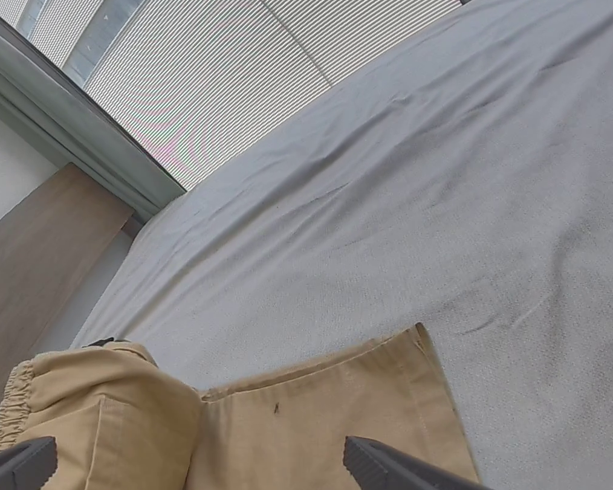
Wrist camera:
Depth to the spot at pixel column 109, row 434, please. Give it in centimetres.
Roughly 14.5 centimeters from the viewpoint.
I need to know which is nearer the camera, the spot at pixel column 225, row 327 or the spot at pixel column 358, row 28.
The spot at pixel column 225, row 327 is nearer the lens.
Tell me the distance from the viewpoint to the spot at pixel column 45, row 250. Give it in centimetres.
Looks like 87.7 centimeters.
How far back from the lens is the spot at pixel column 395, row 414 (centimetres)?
It's 20.3 centimeters away.
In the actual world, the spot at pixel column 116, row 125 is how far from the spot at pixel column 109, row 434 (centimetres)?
The distance is about 137.8 centimeters.
